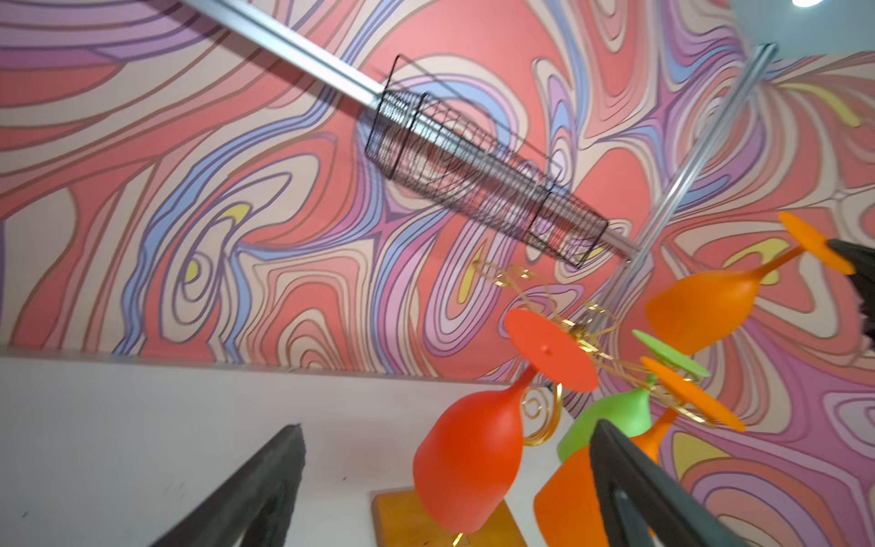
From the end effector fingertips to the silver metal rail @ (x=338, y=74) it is 43.6 centimetres.
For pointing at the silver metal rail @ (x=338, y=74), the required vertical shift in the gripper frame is up.
